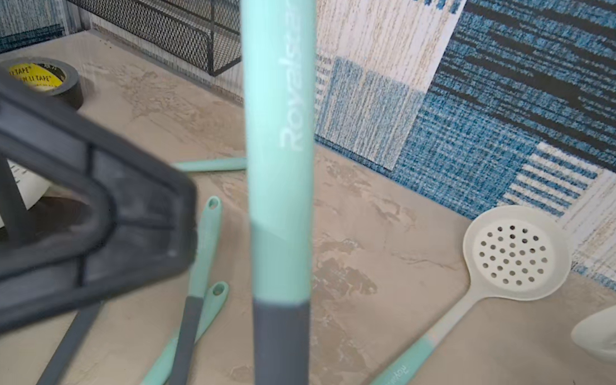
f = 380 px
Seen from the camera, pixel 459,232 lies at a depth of 48.7 cm.
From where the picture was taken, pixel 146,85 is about 58.7 cm away.
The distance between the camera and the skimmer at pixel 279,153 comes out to 6.9 cm.
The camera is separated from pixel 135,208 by 6.7 cm.
